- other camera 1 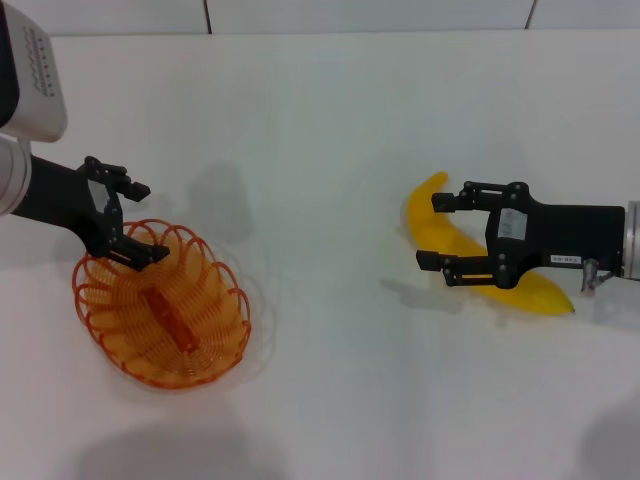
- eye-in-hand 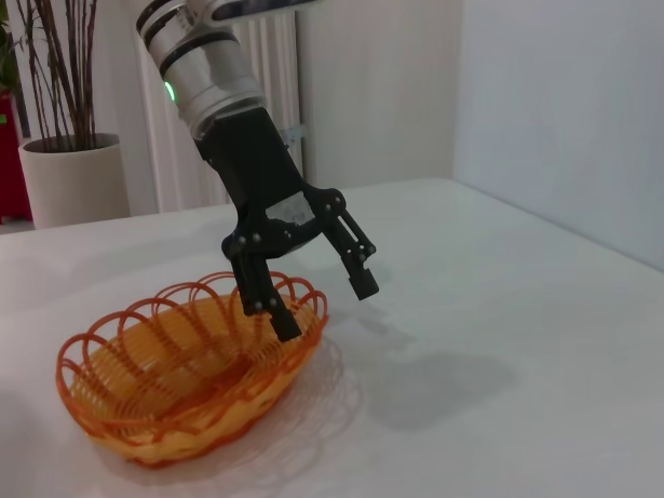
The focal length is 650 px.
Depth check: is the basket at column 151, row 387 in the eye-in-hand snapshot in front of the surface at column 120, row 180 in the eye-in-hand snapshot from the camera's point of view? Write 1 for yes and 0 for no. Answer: 1
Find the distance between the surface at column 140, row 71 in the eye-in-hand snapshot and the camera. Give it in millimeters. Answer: That's 1734 millimetres.
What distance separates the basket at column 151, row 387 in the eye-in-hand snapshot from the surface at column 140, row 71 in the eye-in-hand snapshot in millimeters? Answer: About 1502 millimetres apart.
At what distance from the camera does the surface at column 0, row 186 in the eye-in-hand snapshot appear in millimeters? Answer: About 2622 millimetres from the camera.
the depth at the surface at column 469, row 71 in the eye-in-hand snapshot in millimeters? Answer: I'd say 793 millimetres.
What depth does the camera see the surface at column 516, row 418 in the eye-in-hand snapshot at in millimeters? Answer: I'd estimate 369 millimetres.
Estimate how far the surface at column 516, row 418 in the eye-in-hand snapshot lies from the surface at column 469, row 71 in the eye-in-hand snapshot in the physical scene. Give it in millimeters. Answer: Around 529 millimetres.
